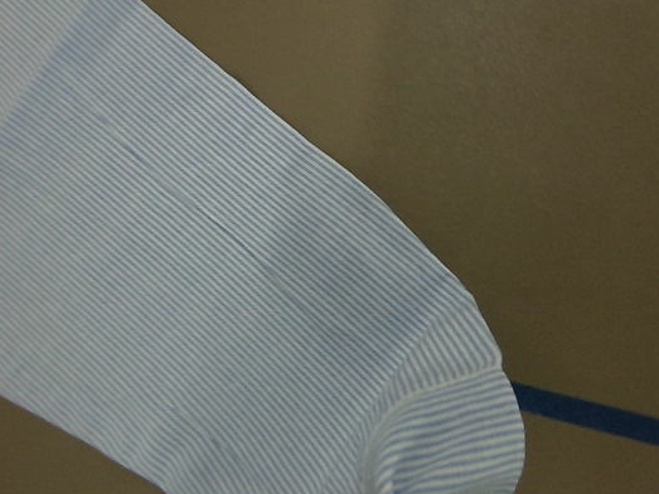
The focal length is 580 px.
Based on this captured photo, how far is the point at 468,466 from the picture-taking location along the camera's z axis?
16.8 cm

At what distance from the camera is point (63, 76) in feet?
0.833

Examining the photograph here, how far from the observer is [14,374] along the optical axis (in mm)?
248

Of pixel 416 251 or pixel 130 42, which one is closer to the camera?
pixel 416 251

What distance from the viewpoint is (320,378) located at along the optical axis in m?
0.230

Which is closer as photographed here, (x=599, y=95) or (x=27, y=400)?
(x=599, y=95)

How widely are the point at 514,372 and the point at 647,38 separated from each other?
0.461ft

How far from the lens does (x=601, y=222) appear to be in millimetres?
222

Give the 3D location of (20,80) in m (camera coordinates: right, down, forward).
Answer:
(-0.135, -0.073, 0.256)

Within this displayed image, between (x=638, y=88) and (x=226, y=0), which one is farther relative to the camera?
(x=226, y=0)

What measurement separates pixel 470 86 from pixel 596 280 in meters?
0.090

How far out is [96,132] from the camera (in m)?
0.252

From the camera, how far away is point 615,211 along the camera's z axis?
221mm

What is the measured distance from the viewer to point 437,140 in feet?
0.760

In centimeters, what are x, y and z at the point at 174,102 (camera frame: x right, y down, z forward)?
(-6.6, -6.1, 24.8)

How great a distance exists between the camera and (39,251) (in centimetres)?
25.0

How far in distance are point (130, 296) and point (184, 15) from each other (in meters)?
0.121

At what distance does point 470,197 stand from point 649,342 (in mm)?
86

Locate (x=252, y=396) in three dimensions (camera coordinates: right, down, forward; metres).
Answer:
(-0.031, 0.060, 0.234)

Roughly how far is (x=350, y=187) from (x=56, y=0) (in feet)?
0.512
